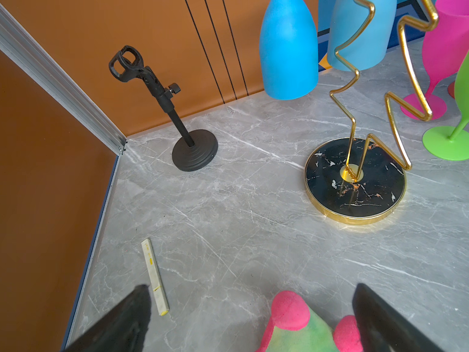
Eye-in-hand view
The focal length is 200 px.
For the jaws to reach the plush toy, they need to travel 5.0 centimetres right, 14.8 centimetres down and 5.8 centimetres forward.
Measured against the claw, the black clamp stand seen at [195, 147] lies left.
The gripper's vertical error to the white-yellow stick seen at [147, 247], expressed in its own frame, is 18.5 centimetres down.
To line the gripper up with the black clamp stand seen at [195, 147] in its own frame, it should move 12.3 centimetres left and 6.2 centimetres down.
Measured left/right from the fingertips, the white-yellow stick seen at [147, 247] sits 18.8 centimetres left.
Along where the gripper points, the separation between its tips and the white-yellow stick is 22.3 centimetres.
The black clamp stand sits 46.6 centimetres from the camera.
